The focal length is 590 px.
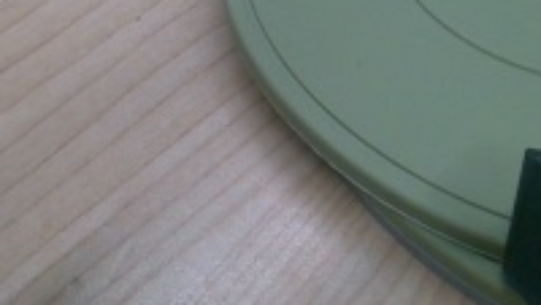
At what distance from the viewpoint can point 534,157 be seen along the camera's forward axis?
89mm

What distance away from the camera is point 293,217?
0.121m

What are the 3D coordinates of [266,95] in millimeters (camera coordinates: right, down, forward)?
(-1, -12, 123)

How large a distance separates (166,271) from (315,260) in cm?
2.9

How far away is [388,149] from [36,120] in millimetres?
76

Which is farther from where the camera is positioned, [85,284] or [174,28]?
[174,28]

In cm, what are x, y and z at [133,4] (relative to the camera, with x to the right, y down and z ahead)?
(-3.5, -3.9, 14.8)

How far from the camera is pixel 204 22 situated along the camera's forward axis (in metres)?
0.146

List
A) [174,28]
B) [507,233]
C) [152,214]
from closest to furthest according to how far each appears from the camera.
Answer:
1. [507,233]
2. [152,214]
3. [174,28]

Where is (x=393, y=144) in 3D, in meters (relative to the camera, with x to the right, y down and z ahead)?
(0.023, -0.002, 0.115)

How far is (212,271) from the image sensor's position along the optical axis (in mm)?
113

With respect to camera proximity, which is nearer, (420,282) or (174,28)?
(420,282)

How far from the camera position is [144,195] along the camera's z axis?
0.120 metres

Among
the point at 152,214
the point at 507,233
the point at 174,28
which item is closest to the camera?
the point at 507,233

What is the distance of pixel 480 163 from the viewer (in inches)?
4.10

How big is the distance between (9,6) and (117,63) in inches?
1.44

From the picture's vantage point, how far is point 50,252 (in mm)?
112

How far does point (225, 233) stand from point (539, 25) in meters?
0.075

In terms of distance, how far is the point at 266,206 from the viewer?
4.78 inches

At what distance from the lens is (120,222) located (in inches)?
4.60

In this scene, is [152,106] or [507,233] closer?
[507,233]

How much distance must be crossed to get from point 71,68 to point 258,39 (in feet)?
0.160
